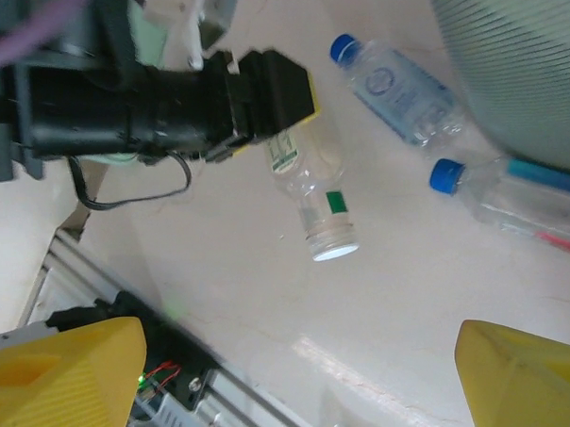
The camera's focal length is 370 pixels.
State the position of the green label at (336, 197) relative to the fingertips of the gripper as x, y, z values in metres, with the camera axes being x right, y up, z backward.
[0.031, 0.039, -0.198]
